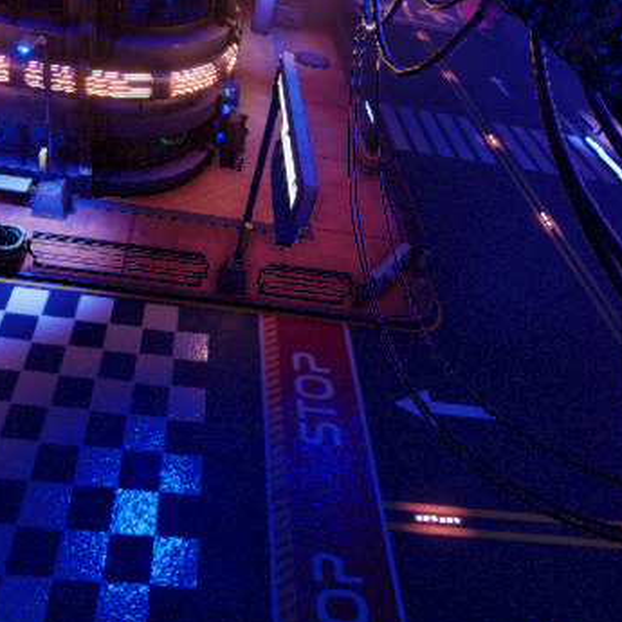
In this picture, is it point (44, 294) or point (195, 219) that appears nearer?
point (44, 294)

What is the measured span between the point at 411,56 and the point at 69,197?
1031 inches

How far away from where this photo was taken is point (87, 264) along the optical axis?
15823 millimetres

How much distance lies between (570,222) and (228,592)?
2076 cm

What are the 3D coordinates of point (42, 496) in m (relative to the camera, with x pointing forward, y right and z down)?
(11.87, -5.63, 3.81)

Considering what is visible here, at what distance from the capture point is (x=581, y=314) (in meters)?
21.3

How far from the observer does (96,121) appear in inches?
644

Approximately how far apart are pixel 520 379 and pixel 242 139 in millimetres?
12096

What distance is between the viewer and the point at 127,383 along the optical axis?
14236 mm

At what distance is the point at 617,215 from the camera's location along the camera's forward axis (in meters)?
27.2

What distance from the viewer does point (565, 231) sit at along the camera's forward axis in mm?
24998

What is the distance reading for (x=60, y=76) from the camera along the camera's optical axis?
14515 mm

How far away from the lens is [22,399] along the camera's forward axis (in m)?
13.1

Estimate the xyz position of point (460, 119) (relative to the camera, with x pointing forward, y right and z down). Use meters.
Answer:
(30.55, 7.67, -10.17)

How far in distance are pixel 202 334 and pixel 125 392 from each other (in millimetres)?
2811

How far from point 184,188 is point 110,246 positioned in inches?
164

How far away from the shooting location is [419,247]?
21535mm

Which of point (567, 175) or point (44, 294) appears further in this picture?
point (44, 294)

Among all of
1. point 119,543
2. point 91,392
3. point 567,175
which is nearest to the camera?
point 567,175

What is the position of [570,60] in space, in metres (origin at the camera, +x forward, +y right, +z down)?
(4.62, 2.00, -1.99)

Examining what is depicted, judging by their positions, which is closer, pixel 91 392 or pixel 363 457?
pixel 91 392

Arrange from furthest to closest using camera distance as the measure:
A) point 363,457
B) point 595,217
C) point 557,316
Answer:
point 557,316
point 363,457
point 595,217

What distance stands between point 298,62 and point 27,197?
18.4m
